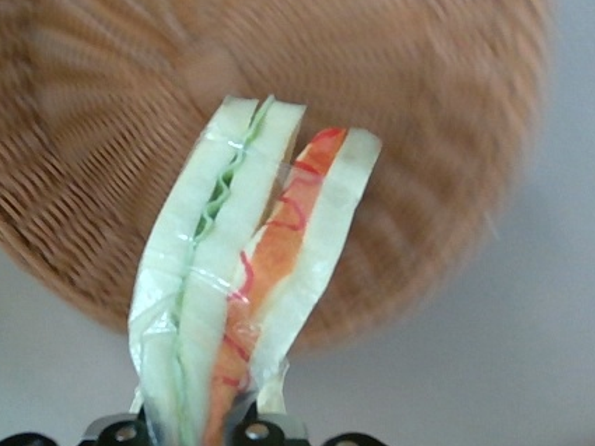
Say the depth of the surface at [515, 189]. Measure in meters.

Approximately 0.289 m

Give me the range from the camera to the sandwich at [245, 252]. Measure in meters.

Approximately 0.137 m

How far are the surface at [515, 189] and the sandwich at [245, 252] from each other? Measure in meters.

Approximately 0.198 m

In this picture, how far from the camera is the surface at [354, 404]? Measure in meters.

Approximately 0.353 m

Depth check: is the surface at [368, 160] in front of the surface at [406, 136] from the camera's point of view? (Y/N)

Y

If you measured straight from the surface at [121, 189] to the surface at [133, 113] with a ruler, what would you get? Measure in meters.

Approximately 0.046 m

How far does the surface at [133, 113] lie from the point of view of this shot? Measure in meters.

Approximately 0.295 m

